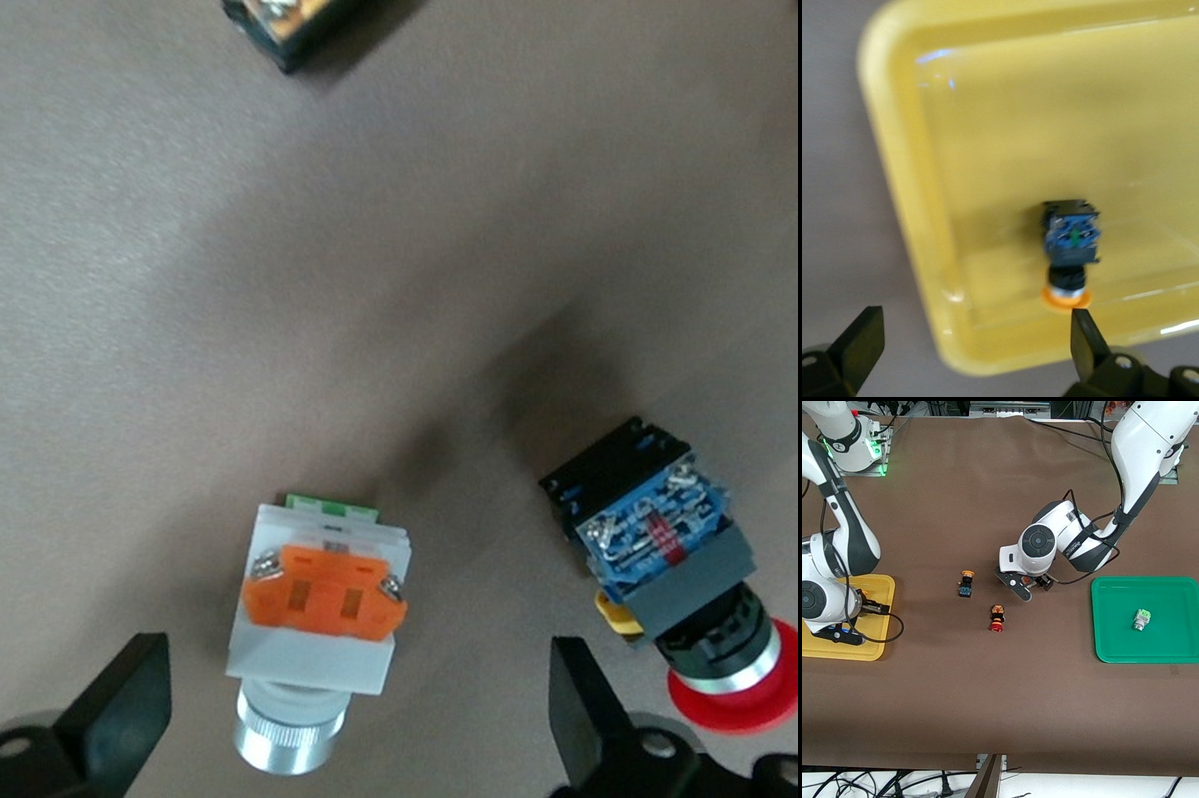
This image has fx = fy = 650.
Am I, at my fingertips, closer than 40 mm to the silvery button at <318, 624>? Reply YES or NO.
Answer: YES
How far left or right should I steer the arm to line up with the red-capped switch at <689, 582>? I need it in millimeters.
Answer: 80 mm to the right
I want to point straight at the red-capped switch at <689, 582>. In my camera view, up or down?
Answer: up
